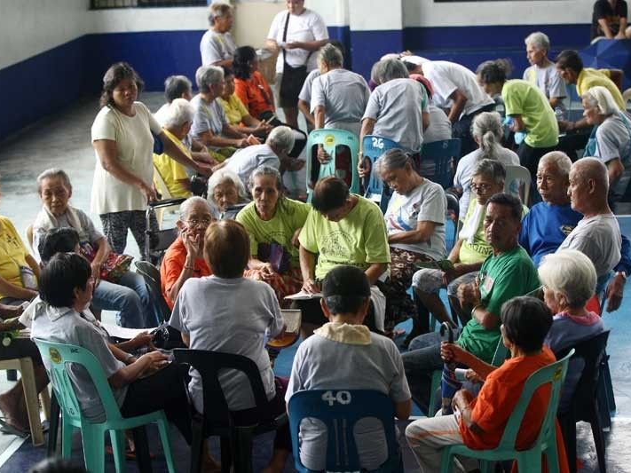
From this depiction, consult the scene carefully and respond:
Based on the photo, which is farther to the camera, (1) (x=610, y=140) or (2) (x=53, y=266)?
(1) (x=610, y=140)

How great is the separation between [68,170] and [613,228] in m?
7.10

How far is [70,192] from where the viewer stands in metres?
5.67

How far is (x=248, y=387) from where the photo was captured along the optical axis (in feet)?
13.4

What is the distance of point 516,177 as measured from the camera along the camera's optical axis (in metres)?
6.66

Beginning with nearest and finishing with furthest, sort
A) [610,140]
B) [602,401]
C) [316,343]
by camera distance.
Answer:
[316,343] < [602,401] < [610,140]

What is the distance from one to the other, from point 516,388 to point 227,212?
2.61 m

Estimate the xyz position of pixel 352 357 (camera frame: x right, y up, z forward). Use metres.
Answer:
(0.14, -0.44, 3.68)

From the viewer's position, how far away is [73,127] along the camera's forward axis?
1294cm

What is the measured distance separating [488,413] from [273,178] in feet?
7.13

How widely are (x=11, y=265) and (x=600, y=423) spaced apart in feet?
10.1

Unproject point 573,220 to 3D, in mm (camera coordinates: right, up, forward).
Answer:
(1349, 83, 5321)

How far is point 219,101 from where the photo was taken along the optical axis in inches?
333

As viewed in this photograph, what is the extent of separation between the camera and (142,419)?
424 cm

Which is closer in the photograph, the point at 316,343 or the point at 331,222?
the point at 316,343

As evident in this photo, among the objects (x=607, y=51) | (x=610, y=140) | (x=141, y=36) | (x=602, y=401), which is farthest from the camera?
(x=141, y=36)

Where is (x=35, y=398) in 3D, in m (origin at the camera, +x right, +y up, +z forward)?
(-1.35, -0.78, 4.89)

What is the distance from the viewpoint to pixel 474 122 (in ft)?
22.3

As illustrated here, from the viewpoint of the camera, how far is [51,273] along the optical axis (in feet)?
13.5

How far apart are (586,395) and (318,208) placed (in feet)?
5.44

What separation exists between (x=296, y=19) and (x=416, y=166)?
3.54 meters

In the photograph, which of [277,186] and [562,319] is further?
[277,186]

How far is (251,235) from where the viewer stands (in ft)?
18.1
